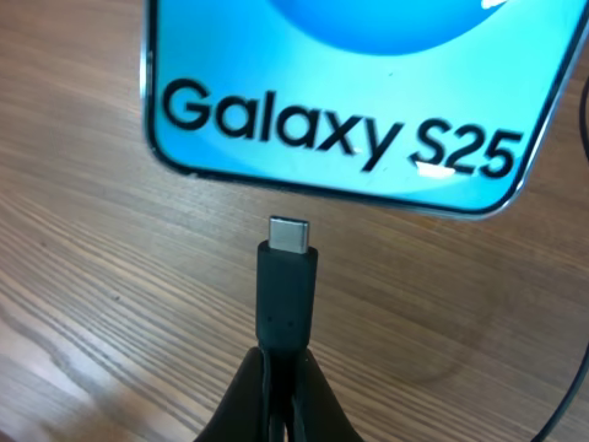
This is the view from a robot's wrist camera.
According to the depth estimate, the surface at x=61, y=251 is 40 cm from the camera.
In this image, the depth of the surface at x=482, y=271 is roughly 32 cm.
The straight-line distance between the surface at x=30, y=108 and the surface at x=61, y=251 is 17 cm.
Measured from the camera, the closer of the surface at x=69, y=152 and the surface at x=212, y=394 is the surface at x=212, y=394.
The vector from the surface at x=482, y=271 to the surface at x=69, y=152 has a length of 42 cm.
